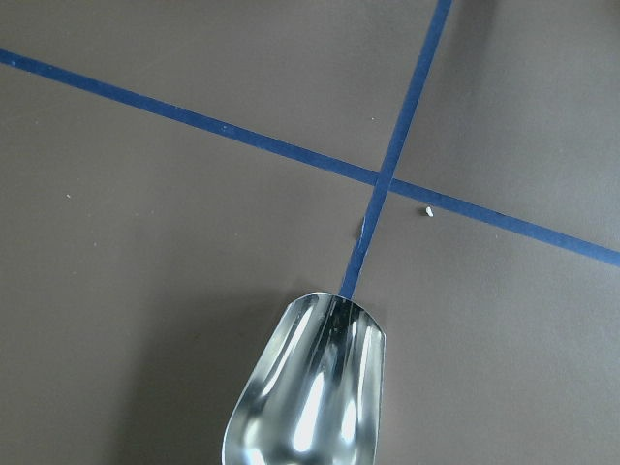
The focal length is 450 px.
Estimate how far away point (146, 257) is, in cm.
32.3
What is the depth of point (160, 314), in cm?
32.2
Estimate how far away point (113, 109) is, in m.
0.327
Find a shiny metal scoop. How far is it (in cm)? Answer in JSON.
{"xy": [308, 406], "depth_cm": 29.6}
